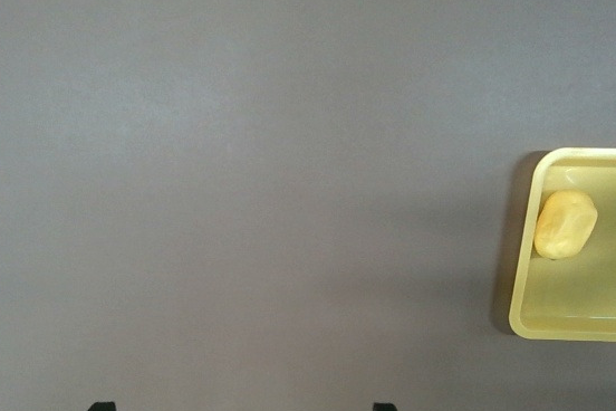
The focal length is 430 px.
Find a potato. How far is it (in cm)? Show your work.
Location: (565, 222)
Edges: (550, 258), (579, 191)
Size in pixels = sqrt((579 - 550)**2 + (258 - 191)**2) = 73 px
True size ~ 8.8 cm
Depth = focal length * true size / size in pixels = 430 * 8.8 / 73 = 51.8 cm
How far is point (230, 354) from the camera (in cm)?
64.3
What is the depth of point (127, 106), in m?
0.561
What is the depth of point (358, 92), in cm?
54.0
